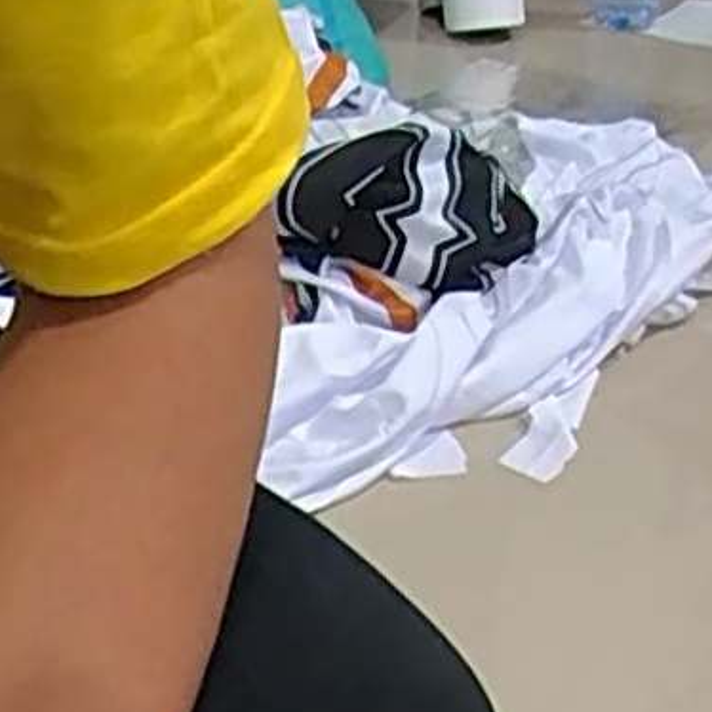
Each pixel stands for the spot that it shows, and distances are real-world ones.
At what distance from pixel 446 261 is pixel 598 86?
2.342ft

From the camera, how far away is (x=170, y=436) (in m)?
0.350

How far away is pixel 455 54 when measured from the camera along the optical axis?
4.685ft

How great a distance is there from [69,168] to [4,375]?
71 mm

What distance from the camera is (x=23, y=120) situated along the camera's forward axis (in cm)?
31.5

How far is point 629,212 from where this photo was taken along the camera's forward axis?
904 mm

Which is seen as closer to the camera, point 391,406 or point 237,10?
point 237,10

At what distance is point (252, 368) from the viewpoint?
37.6 cm

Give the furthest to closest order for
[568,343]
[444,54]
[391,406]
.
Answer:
1. [444,54]
2. [568,343]
3. [391,406]

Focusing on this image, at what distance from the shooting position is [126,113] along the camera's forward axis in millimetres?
318

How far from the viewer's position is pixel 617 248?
88.0 cm

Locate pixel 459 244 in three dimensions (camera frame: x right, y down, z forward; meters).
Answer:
(0.066, -0.071, 0.808)

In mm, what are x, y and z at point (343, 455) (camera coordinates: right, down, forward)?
(-7, 57, 734)

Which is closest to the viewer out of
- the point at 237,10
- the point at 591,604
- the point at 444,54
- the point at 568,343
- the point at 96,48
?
the point at 96,48

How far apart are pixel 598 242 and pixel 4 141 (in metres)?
0.621

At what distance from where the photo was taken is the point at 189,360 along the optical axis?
355 mm

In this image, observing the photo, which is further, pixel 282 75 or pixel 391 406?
pixel 391 406

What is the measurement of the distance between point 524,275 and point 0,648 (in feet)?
1.781

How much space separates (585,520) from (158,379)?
2.169ft

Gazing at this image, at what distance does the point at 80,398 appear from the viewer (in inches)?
13.68

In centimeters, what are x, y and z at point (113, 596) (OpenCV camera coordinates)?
(-6.3, 6.3, 34.0)

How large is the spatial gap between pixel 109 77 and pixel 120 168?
0.087ft

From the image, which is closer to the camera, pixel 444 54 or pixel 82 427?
pixel 82 427
